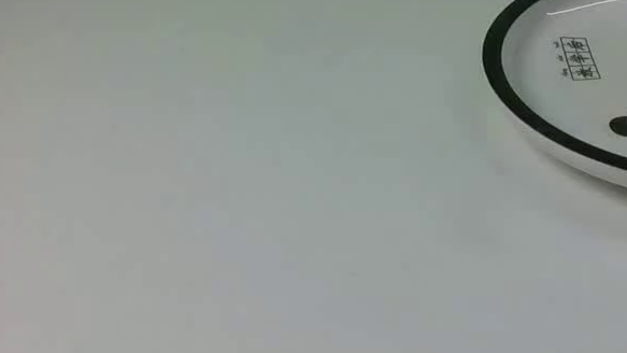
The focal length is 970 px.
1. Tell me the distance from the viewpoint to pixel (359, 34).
498 mm
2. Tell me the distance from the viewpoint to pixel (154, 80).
490 mm
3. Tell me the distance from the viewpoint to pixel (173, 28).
533 mm
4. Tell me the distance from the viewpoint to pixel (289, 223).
383 mm
